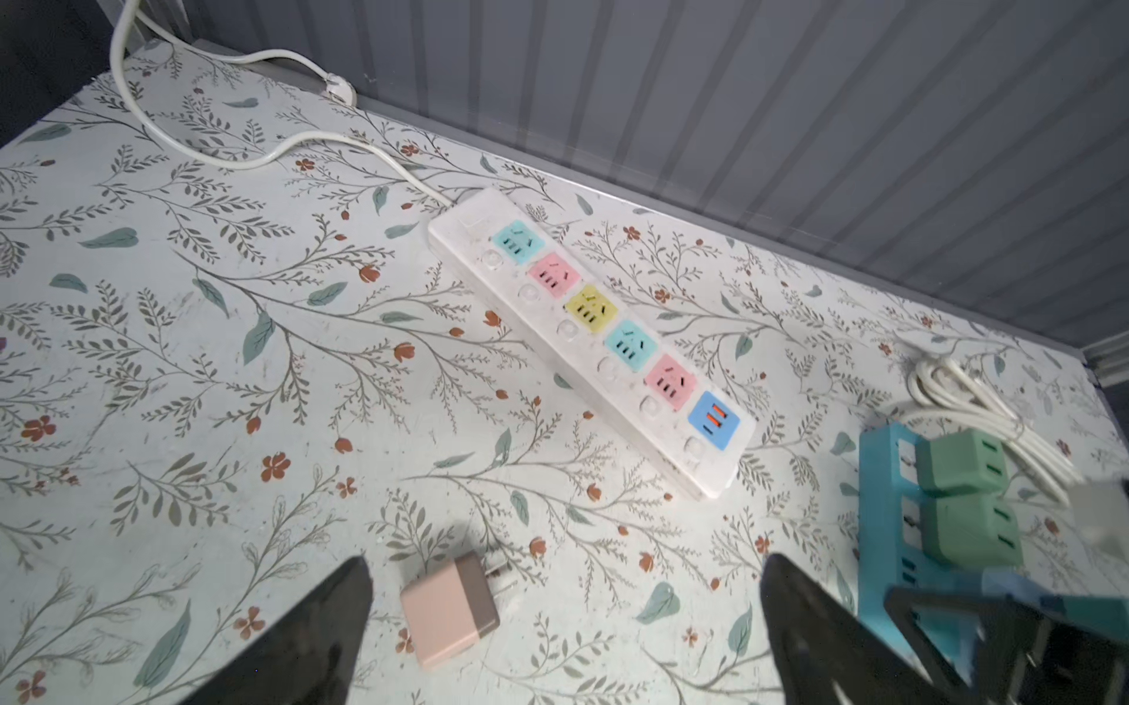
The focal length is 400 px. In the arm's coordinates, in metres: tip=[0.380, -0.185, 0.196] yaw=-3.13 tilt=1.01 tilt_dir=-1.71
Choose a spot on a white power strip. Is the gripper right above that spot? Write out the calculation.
White power strip: pixel (660, 402)
Spot straight below the gripper: (496, 594)
Gap right in the image ≈ 0.113 m
Gap up in the image ≈ 0.118 m
Image right, in the arm's axes = (cos(yaw), sin(yaw)) = (cos(-3.13), sin(-3.13)) = (-1.000, -0.012)
Image up, in the arm's axes = (-sin(yaw), cos(yaw)) = (0.012, -1.000)
Move = gap right · image right + gap up · image up = 0.113 · (-1.000, -0.012) + 0.118 · (0.012, -1.000) = (-0.112, -0.119) m
Target = tip + move = (0.380, -0.185) + (-0.112, -0.119) = (0.268, -0.304) m
Distance to move = √((-0.112)² + (-0.119)²) = 0.163 m
Lined up (within 0.02 m)? 0.163 ≥ 0.02, so no
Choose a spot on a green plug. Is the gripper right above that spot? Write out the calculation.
Green plug: pixel (962, 463)
Spot straight below the gripper: (496, 594)
Gap right in the image ≈ 0.338 m
Gap up in the image ≈ 0.078 m
Image right, in the arm's axes = (cos(yaw), sin(yaw)) = (cos(-3.13), sin(-3.13)) = (-1.000, -0.012)
Image up, in the arm's axes = (-sin(yaw), cos(yaw)) = (0.012, -1.000)
Move = gap right · image right + gap up · image up = 0.338 · (-1.000, -0.012) + 0.078 · (0.012, -1.000) = (-0.337, -0.082) m
Target = tip + move = (0.380, -0.185) + (-0.337, -0.082) = (0.043, -0.267) m
Distance to move = √((-0.337)² + (-0.082)²) = 0.347 m
Lined up (within 0.02 m)? 0.347 ≥ 0.02, so no
